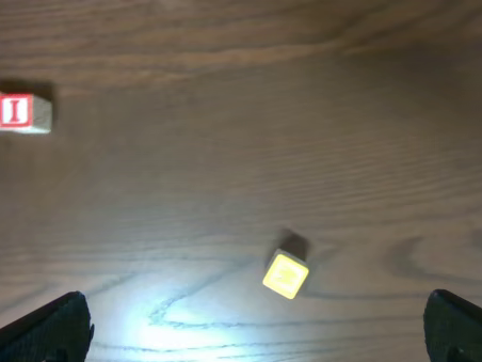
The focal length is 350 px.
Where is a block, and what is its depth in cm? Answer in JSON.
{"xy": [288, 270], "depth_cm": 29.8}
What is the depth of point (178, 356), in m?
0.332
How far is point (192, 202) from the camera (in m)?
0.332
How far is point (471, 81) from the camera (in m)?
0.322
